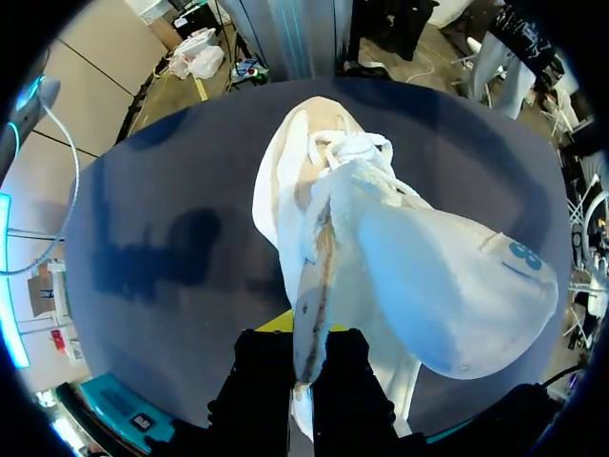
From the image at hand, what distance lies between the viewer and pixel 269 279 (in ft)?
0.748

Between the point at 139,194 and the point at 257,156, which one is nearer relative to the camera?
the point at 257,156

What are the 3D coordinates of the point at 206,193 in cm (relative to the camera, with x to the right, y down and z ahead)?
(-13.1, -5.4, 24.7)

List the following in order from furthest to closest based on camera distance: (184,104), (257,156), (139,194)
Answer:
1. (184,104)
2. (139,194)
3. (257,156)

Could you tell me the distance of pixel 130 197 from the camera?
271 millimetres

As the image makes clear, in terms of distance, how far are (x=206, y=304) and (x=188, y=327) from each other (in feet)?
0.188

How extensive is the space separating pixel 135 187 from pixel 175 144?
4.59 inches

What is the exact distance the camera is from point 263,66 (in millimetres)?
686

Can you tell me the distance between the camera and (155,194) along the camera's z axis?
0.261 metres

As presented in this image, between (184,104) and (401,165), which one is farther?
(184,104)

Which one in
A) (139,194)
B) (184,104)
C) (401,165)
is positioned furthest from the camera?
(184,104)

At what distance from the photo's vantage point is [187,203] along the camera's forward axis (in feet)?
0.821

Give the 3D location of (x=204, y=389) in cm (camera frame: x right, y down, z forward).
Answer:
(-16.3, 25.9, 22.7)

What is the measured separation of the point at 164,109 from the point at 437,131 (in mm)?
2019

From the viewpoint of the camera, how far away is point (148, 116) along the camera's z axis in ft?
4.134

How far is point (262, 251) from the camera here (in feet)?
0.759

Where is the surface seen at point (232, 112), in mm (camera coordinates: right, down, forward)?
(-107, -184, 255)

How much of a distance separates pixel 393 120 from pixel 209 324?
374mm

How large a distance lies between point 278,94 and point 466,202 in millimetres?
310

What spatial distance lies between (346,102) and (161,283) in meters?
0.382

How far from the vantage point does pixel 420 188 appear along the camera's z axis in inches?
8.41

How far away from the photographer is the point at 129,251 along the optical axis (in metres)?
0.262

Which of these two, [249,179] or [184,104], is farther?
[184,104]
